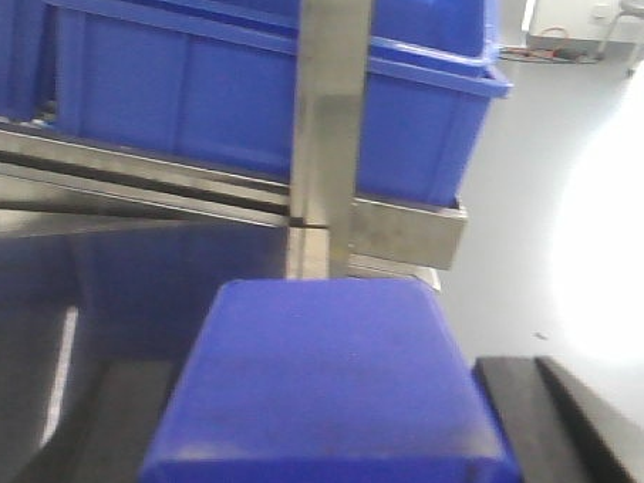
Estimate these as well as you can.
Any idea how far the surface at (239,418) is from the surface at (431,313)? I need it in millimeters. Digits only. 39
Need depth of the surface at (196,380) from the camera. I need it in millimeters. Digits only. 94
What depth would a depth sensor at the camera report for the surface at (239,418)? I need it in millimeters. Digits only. 85
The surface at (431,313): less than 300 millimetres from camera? yes
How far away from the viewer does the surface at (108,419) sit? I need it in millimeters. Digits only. 95
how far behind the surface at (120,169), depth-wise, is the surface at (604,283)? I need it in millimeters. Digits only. 1500
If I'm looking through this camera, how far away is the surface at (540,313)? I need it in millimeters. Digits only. 2092
